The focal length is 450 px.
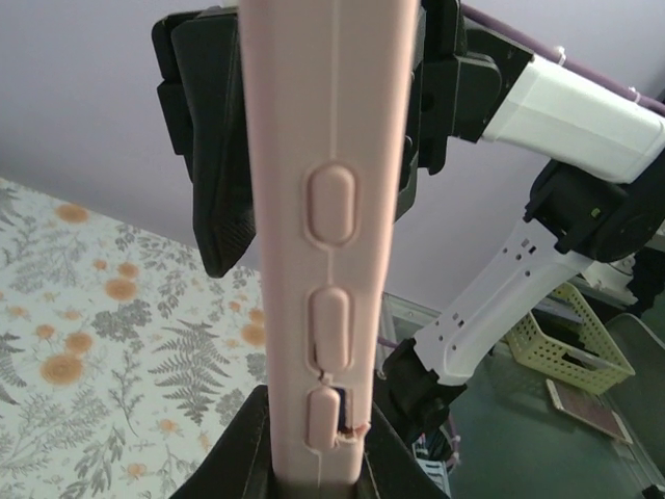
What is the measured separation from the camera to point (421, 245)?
0.83 metres

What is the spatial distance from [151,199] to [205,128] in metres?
0.69

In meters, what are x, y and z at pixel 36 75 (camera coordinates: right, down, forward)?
(-0.441, -0.259, 0.636)

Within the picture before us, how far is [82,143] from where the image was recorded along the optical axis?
0.69 m

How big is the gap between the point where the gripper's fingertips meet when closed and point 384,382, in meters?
0.52

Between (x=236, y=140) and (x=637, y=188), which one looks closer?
(x=236, y=140)

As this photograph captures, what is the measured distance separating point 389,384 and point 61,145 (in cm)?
62.0

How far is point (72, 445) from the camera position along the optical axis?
41.9 centimetres

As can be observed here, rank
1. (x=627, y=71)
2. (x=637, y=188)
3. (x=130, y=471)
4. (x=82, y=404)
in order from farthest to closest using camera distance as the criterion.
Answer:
(x=627, y=71) → (x=82, y=404) → (x=130, y=471) → (x=637, y=188)

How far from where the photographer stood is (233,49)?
12.5 centimetres

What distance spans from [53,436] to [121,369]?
10.1 centimetres

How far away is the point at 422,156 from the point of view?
183 millimetres

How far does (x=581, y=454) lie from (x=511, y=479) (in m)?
0.19

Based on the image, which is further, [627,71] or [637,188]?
[627,71]

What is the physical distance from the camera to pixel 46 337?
49.2 centimetres

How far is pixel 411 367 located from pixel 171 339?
304 millimetres

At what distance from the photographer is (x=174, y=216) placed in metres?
0.77

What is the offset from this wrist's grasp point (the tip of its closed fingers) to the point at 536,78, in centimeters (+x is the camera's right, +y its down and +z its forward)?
(12.6, -13.6, 18.0)

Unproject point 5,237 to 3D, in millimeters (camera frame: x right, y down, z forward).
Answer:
(-441, -16, 575)

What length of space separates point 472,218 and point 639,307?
33.89 inches

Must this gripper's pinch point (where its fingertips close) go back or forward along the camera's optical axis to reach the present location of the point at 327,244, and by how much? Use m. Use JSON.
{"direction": "back", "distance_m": 0.049}

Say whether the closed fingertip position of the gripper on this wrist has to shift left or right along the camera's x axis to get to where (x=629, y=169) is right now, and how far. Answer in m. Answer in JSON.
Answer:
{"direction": "right", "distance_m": 0.233}

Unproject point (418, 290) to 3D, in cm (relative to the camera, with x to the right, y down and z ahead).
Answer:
(16.3, 7.9, 87.9)

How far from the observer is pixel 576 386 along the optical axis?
89.1cm

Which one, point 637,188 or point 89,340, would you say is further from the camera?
point 89,340

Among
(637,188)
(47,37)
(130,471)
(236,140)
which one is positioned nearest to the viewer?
(236,140)

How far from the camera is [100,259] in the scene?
62.2cm
